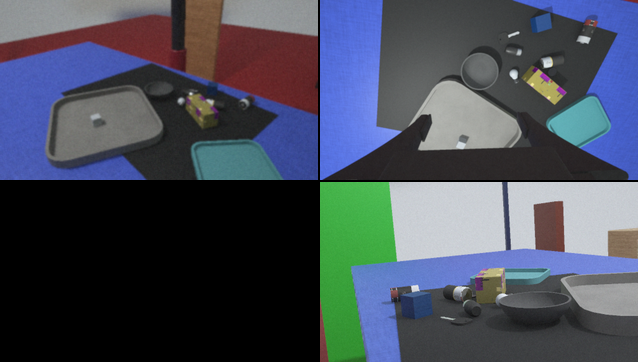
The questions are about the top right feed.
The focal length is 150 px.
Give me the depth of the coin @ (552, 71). Approximately 16.2 in.
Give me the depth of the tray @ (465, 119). Approximately 17.6 in.
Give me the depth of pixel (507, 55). Approximately 15.5 in.
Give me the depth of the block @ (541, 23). Approximately 13.4 in.
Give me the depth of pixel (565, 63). Approximately 16.0 in.
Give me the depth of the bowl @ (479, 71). Approximately 15.8 in.
